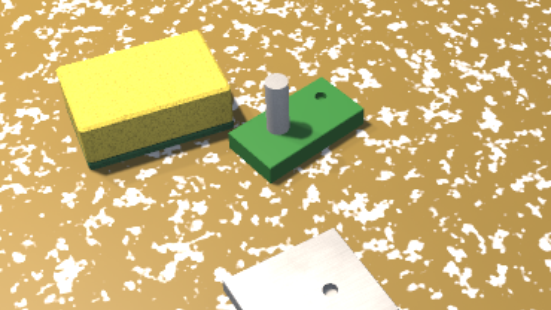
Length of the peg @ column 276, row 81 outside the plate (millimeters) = 40
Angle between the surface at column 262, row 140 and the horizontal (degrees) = 0
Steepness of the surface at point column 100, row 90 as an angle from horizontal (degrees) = 0
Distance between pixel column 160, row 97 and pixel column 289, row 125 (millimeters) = 86
